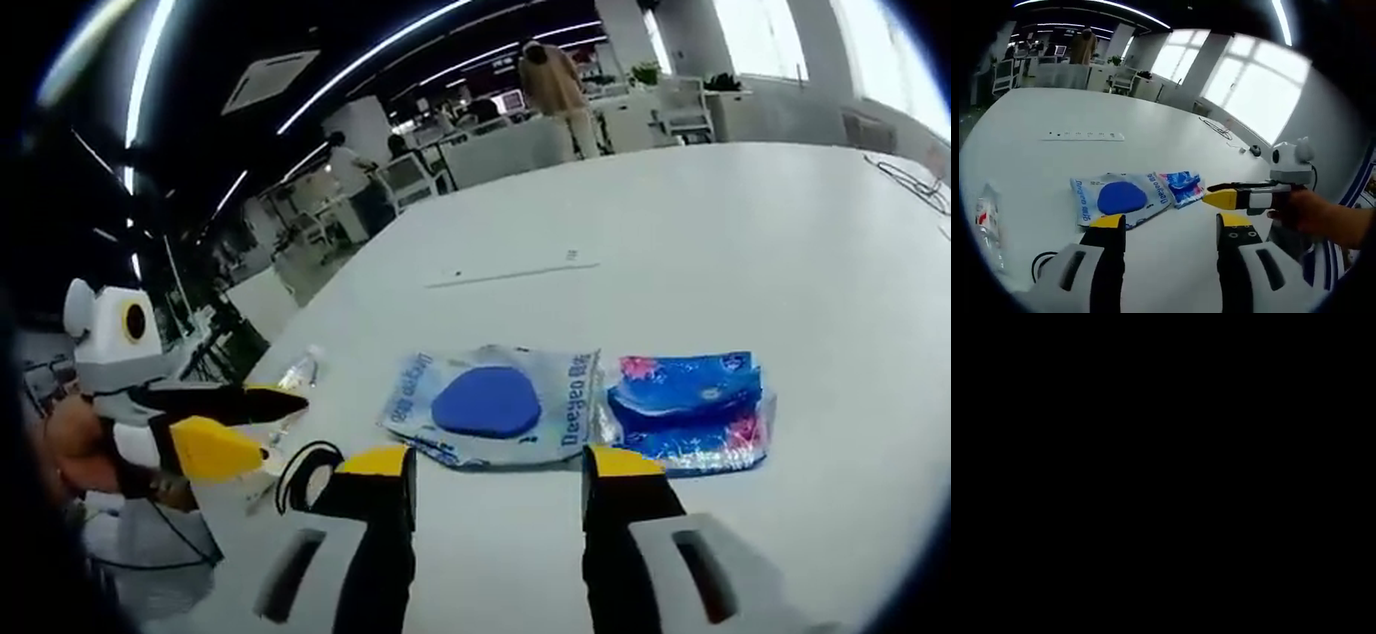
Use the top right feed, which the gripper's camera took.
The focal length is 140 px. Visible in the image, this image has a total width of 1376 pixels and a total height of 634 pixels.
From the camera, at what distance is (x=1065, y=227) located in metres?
0.163

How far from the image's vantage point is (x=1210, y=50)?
2.268 metres

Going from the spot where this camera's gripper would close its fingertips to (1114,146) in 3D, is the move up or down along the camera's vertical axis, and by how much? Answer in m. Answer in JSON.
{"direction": "up", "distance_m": 0.079}

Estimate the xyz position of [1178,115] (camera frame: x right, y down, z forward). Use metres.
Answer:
(0.054, -0.320, 1.082)

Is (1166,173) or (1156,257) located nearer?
(1156,257)

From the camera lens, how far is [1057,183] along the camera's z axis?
0.217 meters

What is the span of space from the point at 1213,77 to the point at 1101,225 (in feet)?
9.857

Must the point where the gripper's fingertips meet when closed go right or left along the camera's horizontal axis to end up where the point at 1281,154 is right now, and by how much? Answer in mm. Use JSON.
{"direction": "right", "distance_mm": 176}

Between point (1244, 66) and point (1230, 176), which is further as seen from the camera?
point (1244, 66)

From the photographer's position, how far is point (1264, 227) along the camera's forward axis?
1.285ft

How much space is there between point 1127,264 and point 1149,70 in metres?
4.867

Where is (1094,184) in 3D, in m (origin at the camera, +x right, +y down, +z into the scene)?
(-0.165, 0.063, 0.256)

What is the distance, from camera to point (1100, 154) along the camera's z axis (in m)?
0.358

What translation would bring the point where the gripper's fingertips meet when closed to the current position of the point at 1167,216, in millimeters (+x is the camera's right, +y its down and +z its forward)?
(-6, 91, 171)

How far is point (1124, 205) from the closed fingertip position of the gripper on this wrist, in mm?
170

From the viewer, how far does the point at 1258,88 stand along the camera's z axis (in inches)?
70.25

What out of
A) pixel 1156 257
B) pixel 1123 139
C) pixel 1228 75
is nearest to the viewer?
pixel 1156 257

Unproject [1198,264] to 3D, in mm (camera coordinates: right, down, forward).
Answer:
(56, 227, 214)

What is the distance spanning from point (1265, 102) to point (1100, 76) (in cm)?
319.3

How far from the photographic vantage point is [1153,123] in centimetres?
71.2

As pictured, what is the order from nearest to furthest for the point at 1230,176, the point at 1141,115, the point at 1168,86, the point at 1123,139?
the point at 1123,139, the point at 1230,176, the point at 1141,115, the point at 1168,86

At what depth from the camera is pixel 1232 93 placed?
7.114 feet

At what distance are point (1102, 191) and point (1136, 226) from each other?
0.330 ft

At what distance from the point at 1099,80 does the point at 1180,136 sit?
8.898 feet

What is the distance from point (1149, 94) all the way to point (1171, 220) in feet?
10.977

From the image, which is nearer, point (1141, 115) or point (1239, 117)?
point (1141, 115)

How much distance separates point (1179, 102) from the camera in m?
3.022
